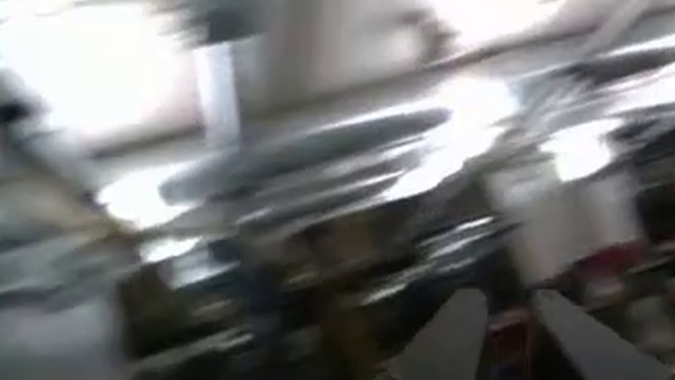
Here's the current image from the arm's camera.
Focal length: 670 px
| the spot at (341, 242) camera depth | 4.5m |
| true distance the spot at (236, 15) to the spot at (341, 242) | 1.6m |
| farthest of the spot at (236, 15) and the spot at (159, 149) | the spot at (159, 149) |
